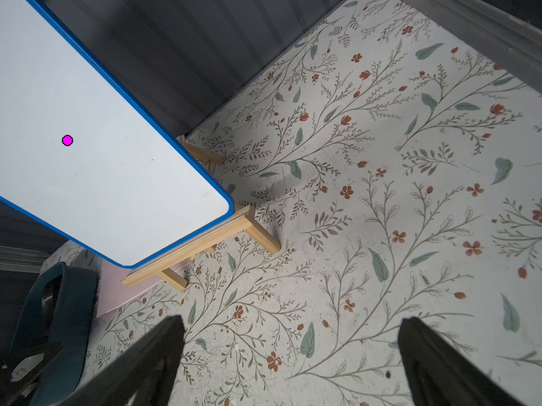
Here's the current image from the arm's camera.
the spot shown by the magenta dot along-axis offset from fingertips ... 14.0 centimetres.
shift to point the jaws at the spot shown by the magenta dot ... Left: 20.5 centimetres, up: 4.0 centimetres.
